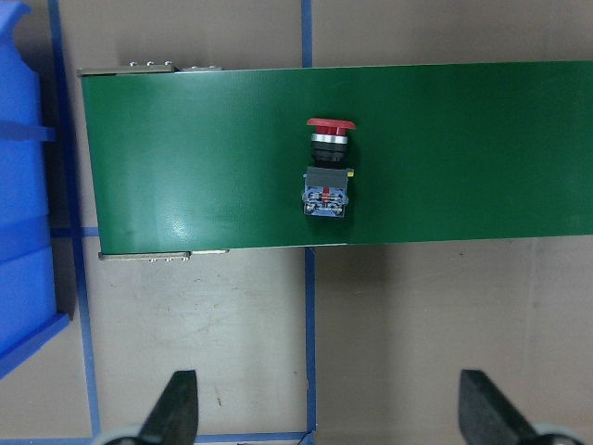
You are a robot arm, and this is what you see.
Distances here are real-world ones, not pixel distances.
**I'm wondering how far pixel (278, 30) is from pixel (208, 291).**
Somewhere around 26.6 cm.

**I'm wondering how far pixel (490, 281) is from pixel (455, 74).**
Somewhere around 22.2 cm.

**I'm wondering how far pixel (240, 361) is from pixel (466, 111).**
Somewhere around 32.9 cm.

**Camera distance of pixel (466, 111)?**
It's about 35.4 cm away.

